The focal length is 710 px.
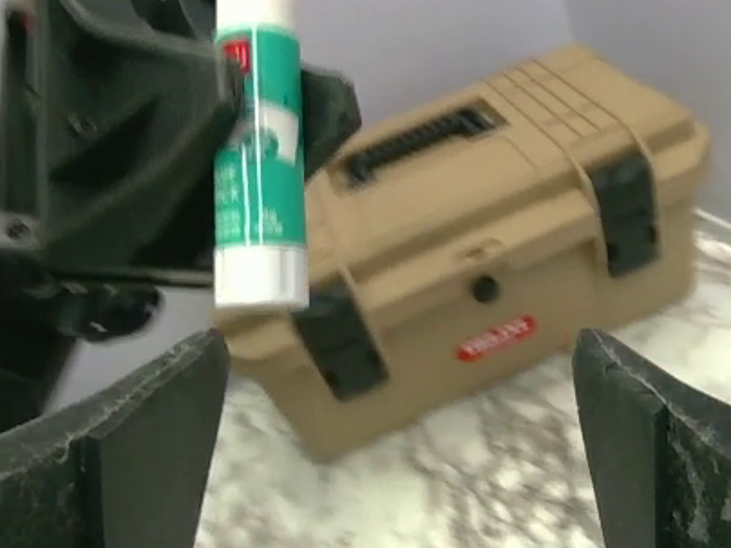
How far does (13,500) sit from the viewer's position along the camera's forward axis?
7.8 centimetres

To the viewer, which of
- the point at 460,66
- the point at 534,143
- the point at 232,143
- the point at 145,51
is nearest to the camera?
the point at 232,143

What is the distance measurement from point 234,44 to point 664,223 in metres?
0.533

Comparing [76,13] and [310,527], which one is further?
[310,527]

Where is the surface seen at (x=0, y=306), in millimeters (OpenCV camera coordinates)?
(-143, 13, 290)

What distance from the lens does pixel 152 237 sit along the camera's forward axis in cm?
19.2

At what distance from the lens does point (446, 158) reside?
62.7 cm

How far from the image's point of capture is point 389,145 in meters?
0.686

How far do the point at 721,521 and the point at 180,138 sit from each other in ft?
0.415

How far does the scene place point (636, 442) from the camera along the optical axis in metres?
0.103

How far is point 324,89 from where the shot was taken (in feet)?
0.511

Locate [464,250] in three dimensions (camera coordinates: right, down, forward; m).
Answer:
(0.080, -0.019, 0.568)

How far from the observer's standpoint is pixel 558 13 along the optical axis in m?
0.827

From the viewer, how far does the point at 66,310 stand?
0.289m

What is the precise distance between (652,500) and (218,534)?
64.3 cm

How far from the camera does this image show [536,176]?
0.566m

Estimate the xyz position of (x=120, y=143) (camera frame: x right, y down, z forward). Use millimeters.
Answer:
(-63, -34, 187)

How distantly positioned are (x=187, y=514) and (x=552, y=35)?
2.708 feet

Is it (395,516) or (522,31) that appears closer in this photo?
(395,516)

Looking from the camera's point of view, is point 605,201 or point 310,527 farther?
point 310,527

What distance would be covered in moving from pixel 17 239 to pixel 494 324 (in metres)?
0.487

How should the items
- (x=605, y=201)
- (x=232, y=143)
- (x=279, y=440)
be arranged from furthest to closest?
(x=279, y=440) > (x=605, y=201) > (x=232, y=143)

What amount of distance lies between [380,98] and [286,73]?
0.654 metres
